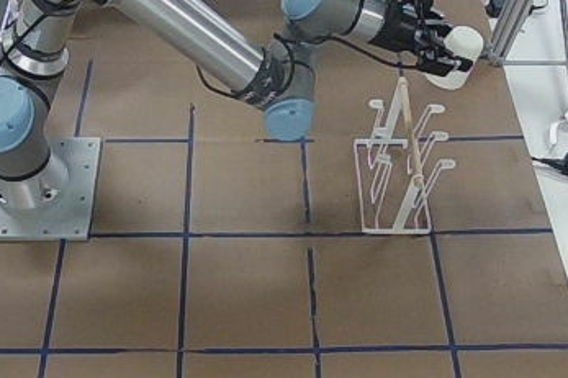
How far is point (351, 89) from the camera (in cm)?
136.7
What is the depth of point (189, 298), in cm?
111.5
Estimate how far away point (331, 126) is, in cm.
131.5
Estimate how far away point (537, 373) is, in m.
1.031
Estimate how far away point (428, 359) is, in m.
1.051
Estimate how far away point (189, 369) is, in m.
1.046
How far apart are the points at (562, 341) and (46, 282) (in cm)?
93.5
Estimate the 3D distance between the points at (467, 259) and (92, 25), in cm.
103.9
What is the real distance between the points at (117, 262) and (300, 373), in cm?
40.5
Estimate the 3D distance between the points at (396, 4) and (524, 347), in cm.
61.6
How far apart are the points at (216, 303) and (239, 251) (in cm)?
11.8
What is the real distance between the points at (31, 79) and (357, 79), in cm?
71.6
